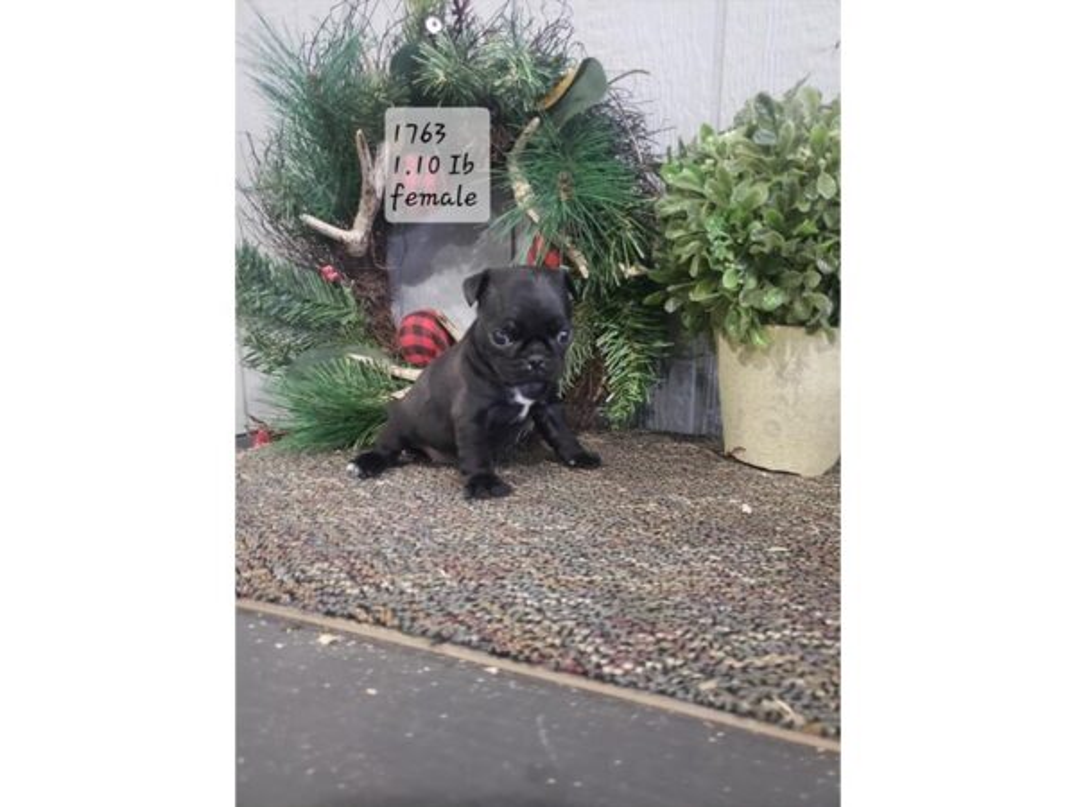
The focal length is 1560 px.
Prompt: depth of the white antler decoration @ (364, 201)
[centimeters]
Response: 111.1cm

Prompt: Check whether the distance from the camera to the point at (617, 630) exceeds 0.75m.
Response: yep

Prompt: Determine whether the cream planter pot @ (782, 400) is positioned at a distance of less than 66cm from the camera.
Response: nope

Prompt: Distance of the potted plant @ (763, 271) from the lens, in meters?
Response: 1.056m

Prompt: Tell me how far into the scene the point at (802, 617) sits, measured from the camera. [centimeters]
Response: 96.4cm

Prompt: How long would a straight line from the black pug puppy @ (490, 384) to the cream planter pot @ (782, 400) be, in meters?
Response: 0.243m

